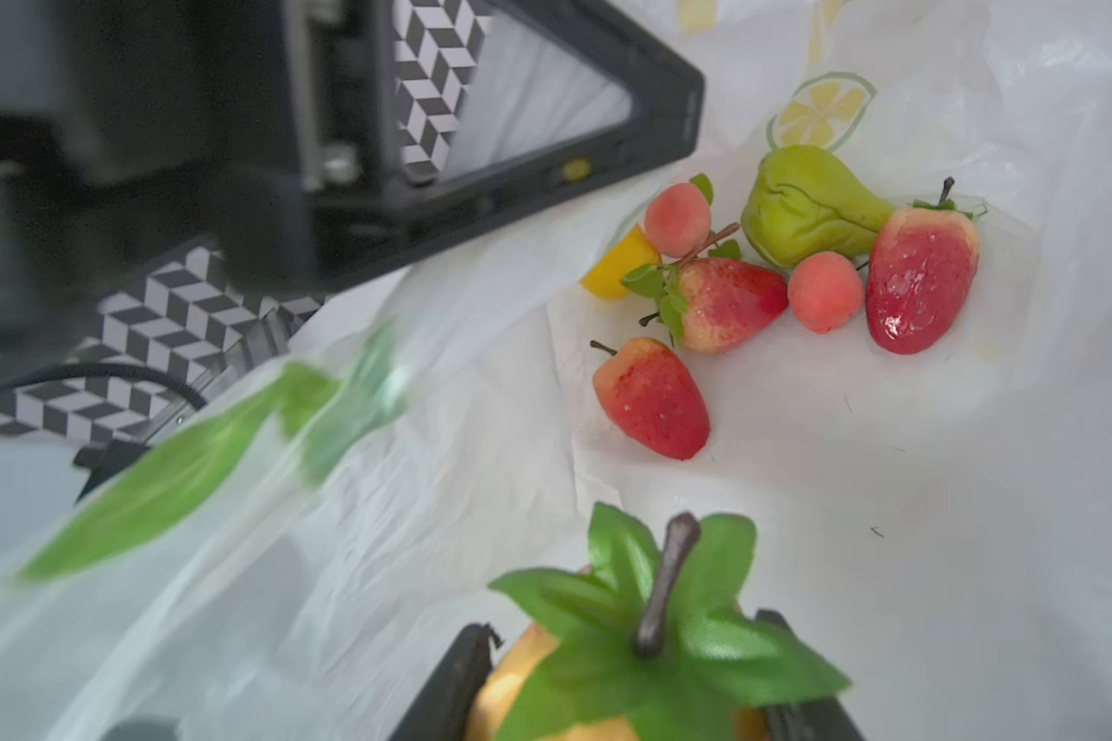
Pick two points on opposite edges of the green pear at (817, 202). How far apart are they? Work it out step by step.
Actual size: about 6.6 cm
Edges: (782, 268), (841, 160)
Size in the image = sqrt((841 - 782)^2 + (268 - 160)^2) = 123 px
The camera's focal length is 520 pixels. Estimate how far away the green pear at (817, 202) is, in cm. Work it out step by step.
Depth = focal length * actual size / size in the image = 520 * 6.6 / 123 = 27.9 cm
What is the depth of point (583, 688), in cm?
6.9
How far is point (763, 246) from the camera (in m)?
0.30
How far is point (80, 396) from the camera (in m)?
0.52
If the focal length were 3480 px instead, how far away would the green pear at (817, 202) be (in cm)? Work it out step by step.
Depth = focal length * actual size / size in the image = 3480 * 6.6 / 123 = 186.7 cm
